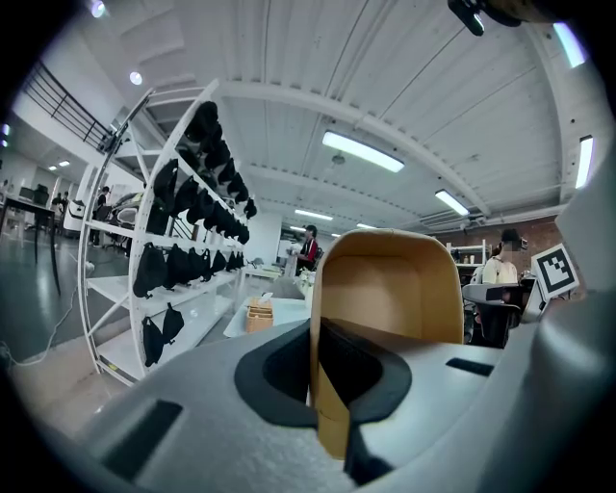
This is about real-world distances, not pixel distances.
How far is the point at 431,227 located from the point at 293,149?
4.644 meters

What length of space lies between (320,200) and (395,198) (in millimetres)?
2103

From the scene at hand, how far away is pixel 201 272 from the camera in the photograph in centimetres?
86.1

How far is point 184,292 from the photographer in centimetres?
82.6

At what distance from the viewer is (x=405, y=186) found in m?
2.692

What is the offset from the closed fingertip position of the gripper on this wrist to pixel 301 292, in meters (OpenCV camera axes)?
(-0.141, 0.481, 1.562)

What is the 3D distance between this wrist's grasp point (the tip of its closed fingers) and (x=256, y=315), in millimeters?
688

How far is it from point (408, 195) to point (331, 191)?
187.6 cm

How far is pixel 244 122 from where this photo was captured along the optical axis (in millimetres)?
1679

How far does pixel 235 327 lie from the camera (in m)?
0.629

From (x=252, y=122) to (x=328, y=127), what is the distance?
113.2cm

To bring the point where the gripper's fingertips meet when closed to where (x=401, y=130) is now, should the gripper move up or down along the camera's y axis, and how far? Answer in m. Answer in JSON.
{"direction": "up", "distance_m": 1.588}

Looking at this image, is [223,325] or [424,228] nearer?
[223,325]

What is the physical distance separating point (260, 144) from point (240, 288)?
2.460m

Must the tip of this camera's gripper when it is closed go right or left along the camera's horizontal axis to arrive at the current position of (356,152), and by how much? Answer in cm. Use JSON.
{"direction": "right", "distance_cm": 55.8}

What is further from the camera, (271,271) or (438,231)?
(438,231)

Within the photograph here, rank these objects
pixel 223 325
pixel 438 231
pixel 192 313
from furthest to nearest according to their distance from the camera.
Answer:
pixel 438 231 > pixel 223 325 > pixel 192 313

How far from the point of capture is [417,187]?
260.4 cm

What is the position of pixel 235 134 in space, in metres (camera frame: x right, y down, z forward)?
(-1.241, -1.805, 1.821)

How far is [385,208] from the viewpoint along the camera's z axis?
11.936 ft

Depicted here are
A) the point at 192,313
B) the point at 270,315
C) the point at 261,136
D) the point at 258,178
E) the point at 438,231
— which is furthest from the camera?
the point at 438,231

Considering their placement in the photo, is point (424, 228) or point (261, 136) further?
point (424, 228)

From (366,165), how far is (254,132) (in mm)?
1996

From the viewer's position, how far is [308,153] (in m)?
2.342

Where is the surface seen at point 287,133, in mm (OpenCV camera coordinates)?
(-399, -1766, 1905)

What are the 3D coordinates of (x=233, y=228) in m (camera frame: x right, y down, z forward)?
(-0.891, -0.206, 1.505)

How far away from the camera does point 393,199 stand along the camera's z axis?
3413 mm
